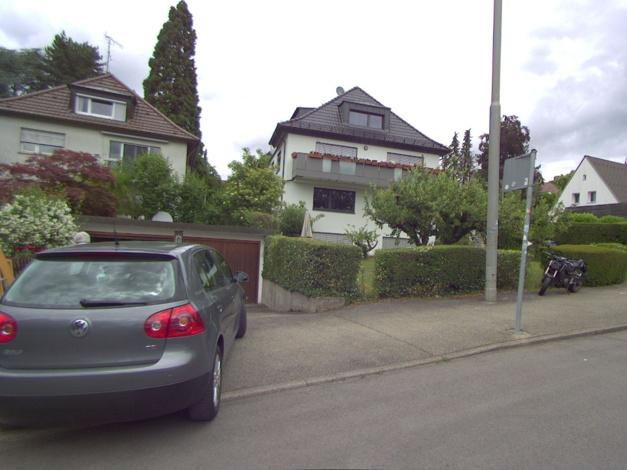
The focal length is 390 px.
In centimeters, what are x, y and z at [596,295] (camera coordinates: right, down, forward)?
(728, 150, 940)

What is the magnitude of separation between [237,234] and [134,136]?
14.9m

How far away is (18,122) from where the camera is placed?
22289 millimetres

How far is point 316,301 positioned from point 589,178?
49.0 meters

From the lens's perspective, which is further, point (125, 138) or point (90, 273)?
point (125, 138)

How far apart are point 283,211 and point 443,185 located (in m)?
9.95

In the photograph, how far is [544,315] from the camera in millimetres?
7073

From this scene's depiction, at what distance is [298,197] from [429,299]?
16.1 meters

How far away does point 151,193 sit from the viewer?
1724cm

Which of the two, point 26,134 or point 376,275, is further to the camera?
point 26,134

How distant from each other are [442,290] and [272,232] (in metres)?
5.76

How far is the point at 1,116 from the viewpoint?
72.2ft

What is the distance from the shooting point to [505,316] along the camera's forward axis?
6.93 meters

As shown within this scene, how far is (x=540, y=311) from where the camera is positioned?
24.4ft

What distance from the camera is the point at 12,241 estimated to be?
9608mm

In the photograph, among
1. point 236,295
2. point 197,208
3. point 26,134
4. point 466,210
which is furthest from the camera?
point 26,134

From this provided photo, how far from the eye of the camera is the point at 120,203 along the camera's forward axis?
16.4 meters

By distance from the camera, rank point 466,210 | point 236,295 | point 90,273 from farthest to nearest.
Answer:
point 466,210 > point 236,295 > point 90,273

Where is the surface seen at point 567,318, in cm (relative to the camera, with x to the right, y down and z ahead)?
(476, 150, 690)

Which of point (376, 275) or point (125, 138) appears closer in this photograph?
point (376, 275)

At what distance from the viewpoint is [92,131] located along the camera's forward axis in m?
23.4

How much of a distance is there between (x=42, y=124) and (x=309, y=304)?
21720 millimetres

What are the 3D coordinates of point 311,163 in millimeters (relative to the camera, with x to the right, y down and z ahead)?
(-86, -4078, 22999)
